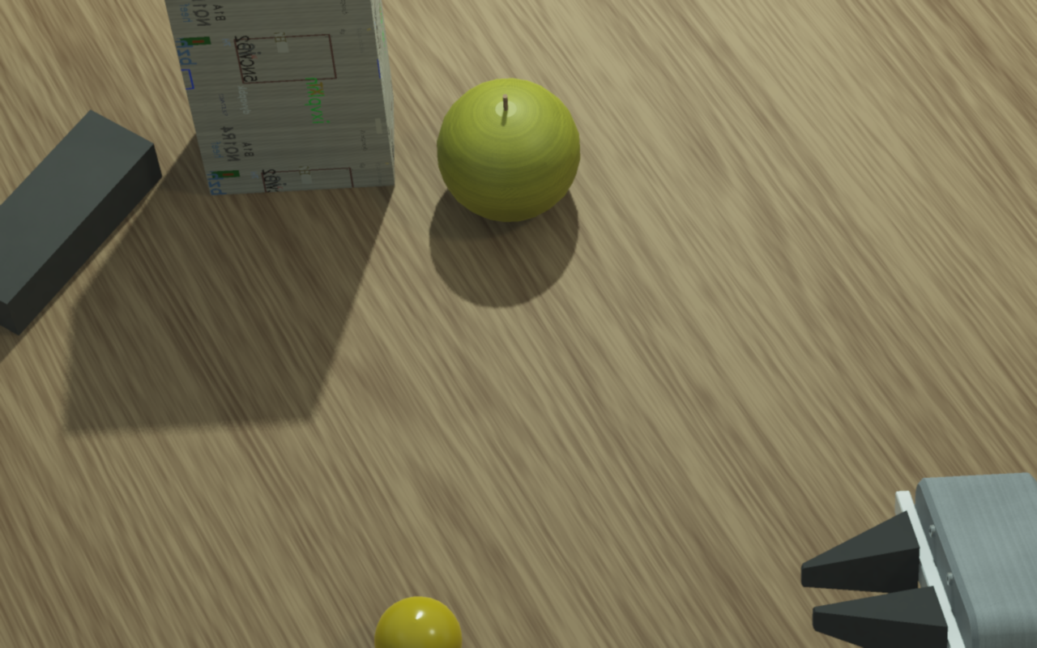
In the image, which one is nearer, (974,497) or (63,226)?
(974,497)

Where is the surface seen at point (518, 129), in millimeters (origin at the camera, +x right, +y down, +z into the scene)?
(0, -96, 1217)

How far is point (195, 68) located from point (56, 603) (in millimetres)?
265

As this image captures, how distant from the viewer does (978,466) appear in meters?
1.178

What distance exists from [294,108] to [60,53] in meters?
0.184

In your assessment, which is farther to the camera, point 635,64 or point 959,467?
point 635,64

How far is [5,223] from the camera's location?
1.243 meters

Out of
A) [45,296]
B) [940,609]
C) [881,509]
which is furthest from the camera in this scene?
[45,296]

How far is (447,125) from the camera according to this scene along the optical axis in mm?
1234

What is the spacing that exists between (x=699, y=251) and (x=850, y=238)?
0.077 metres

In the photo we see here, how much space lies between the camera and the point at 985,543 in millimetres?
949

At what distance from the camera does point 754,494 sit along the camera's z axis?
1.174 metres

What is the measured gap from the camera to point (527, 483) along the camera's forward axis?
1.182 meters

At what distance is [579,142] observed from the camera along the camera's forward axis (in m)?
1.245

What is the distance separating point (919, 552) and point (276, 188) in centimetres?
45.0

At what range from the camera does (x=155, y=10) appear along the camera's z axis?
1.354 metres

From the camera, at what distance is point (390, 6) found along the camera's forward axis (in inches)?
53.13

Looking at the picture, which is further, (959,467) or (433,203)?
(433,203)

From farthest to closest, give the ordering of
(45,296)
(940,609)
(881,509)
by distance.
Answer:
1. (45,296)
2. (881,509)
3. (940,609)

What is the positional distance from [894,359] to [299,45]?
0.329 meters

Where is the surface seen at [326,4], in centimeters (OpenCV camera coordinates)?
(-9.0, -15.0, 116.1)

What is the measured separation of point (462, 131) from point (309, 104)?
77 millimetres

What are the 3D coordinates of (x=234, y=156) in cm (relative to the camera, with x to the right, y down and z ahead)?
(-14.5, -8.5, 125.6)
